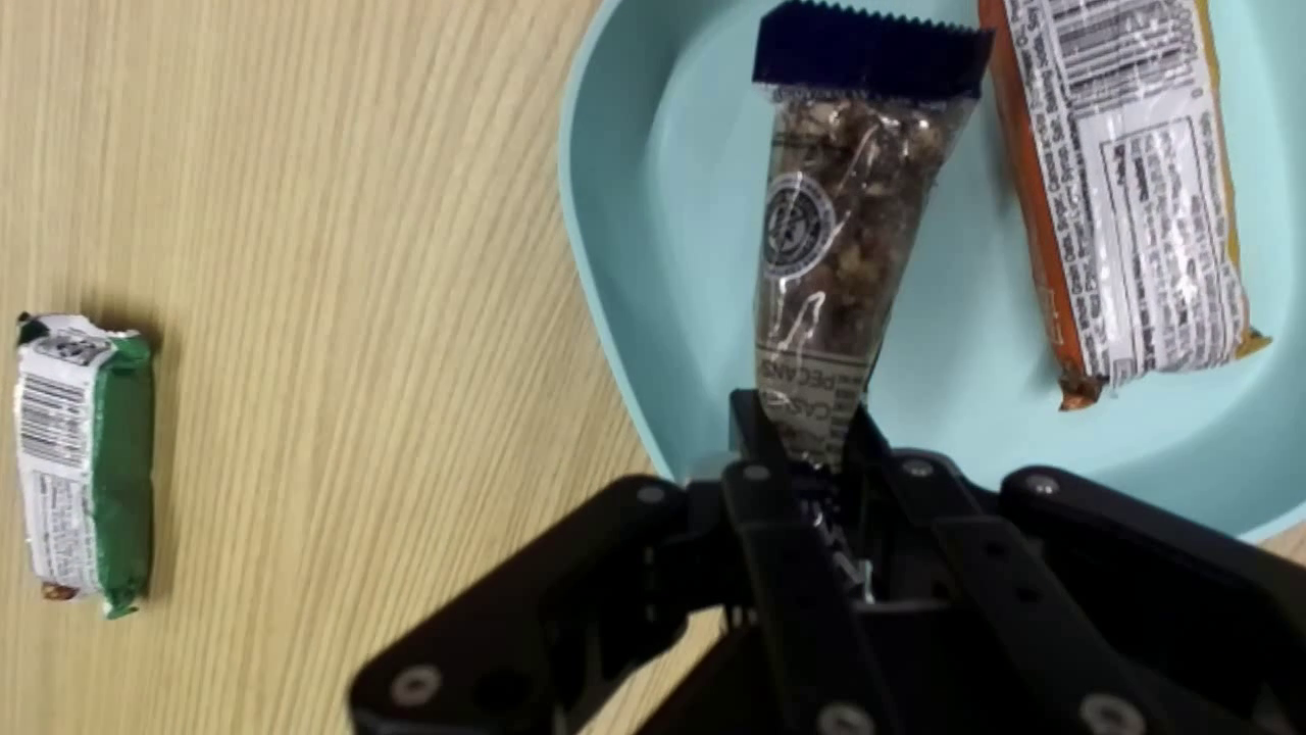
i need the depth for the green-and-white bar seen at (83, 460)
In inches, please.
10.6in
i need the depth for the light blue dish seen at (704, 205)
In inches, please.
8.6in
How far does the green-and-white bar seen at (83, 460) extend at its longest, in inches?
4.4in
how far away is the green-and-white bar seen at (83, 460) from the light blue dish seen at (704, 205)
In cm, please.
24.3cm
